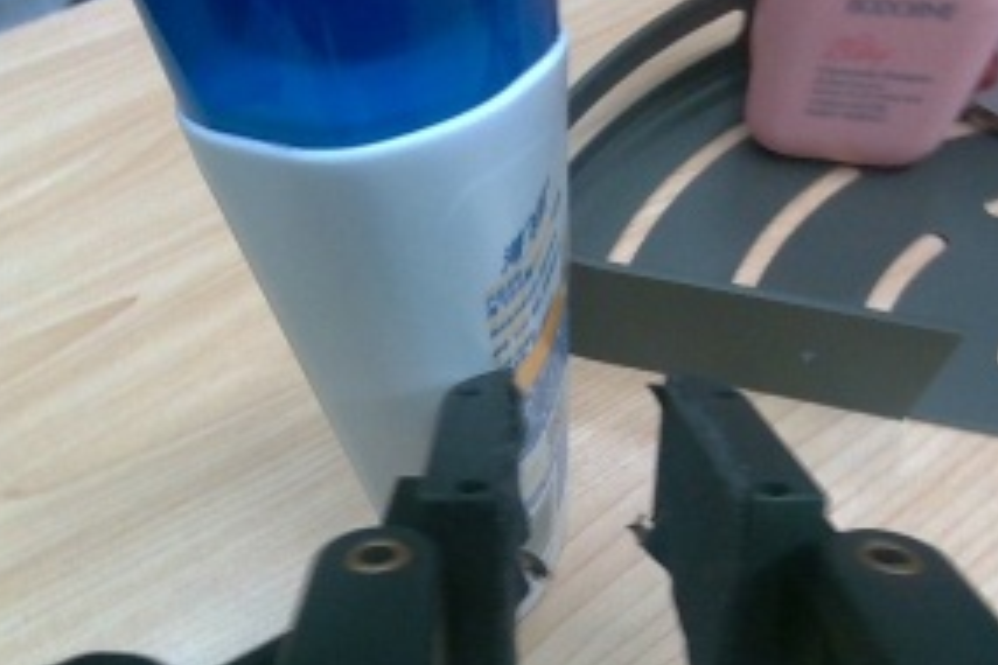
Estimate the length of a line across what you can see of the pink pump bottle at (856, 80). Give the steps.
Actual size ≈ 6.9 cm
Edges: (751, 80), (982, 80)
Apparent size = 982 − 751 = 231 px
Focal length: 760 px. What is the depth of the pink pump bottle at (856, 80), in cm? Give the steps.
Distance from the camera = focal length × actual size ÷ apparent size = 760 × 6.9 ÷ 231 = 22.7 cm
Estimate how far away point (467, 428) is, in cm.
8.9
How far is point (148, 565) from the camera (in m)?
0.205
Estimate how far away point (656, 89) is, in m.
0.282
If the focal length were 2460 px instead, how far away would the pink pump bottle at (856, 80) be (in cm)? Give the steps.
Distance from the camera = focal length × actual size ÷ apparent size = 2460 × 6.9 ÷ 231 = 73.5 cm
